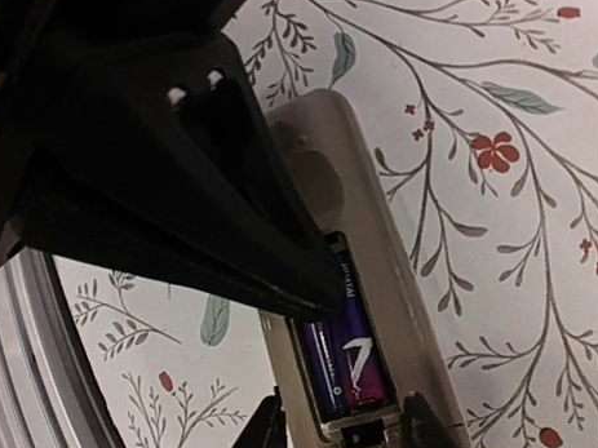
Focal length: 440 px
what depth is point (x=76, y=233) at
Report lengths in inches. 3.5 inches.
depth of point (x=305, y=382)
Report lengths in inches. 4.6 inches.
What's the z-distance of point (x=202, y=30) from the camera in inches? 4.2 inches.
Find the distance between point (x=519, y=74) and the camera. Report lengths in inches. 5.3 inches.
How much distance separates the camera from point (x=158, y=288) in inches? 6.8 inches.
